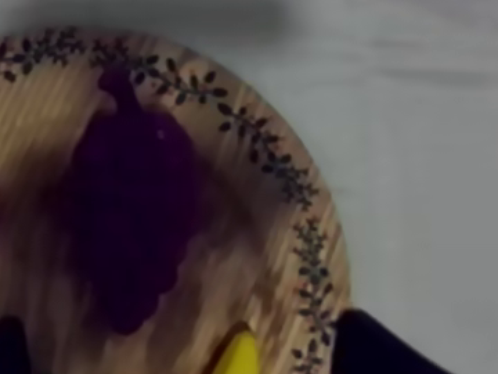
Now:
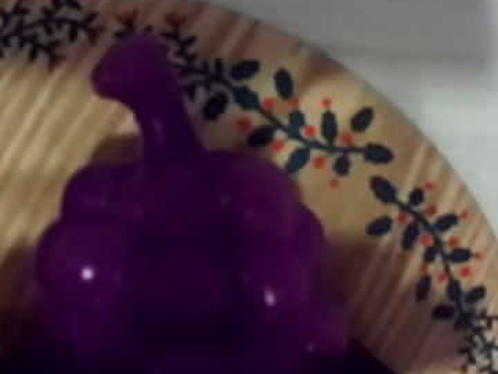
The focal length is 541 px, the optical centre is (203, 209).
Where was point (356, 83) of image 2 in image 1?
[205, 61]
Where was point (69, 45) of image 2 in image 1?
[71, 55]
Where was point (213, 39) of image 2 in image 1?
[137, 47]
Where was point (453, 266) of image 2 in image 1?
[268, 144]
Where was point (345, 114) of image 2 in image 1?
[201, 75]
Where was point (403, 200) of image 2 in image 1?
[235, 113]
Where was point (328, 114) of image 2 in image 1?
[193, 76]
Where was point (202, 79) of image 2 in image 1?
[133, 66]
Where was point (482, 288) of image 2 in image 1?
[288, 155]
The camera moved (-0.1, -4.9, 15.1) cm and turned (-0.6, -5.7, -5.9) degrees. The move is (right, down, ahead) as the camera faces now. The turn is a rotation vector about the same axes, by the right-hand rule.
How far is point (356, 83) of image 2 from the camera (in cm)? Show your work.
Same point in image 1: (205, 61)
Lens distortion: too large to triangulate
Depth ≈ 13.1 cm
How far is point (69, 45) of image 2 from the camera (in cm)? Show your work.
Same point in image 1: (71, 55)
Lens distortion: too large to triangulate
Depth ≈ 12.5 cm
